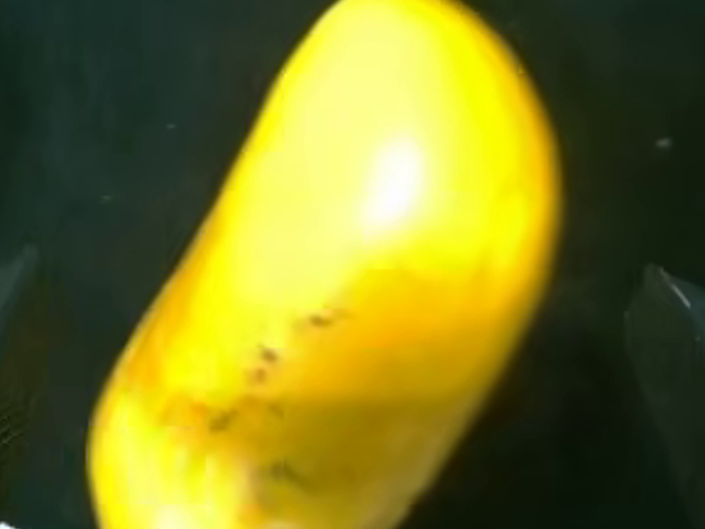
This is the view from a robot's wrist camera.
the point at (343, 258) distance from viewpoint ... 11 centimeters.
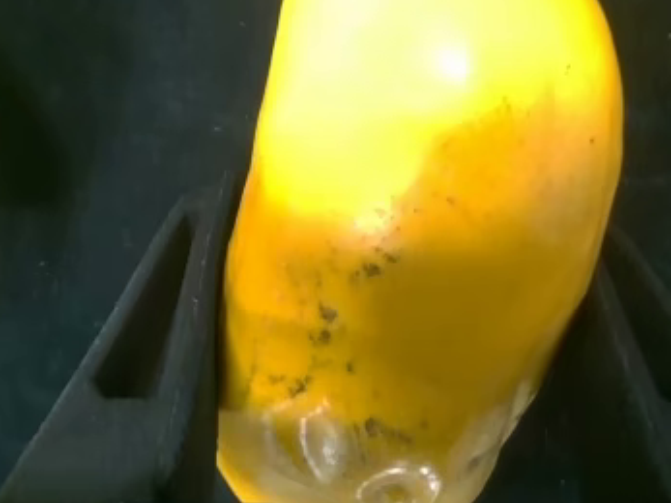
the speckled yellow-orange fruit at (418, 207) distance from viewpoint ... 8 centimeters.
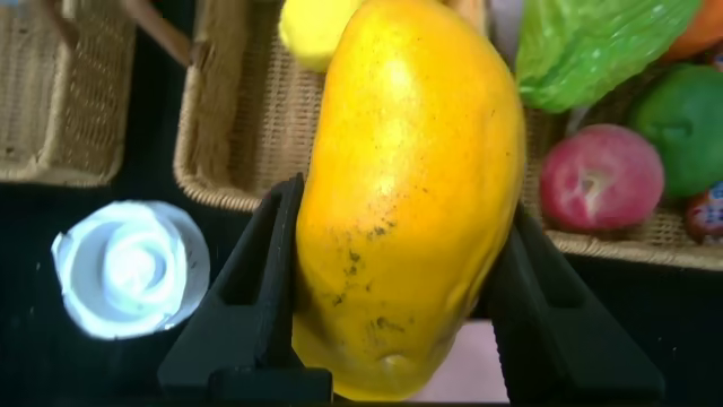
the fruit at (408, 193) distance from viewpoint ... 8 centimeters.
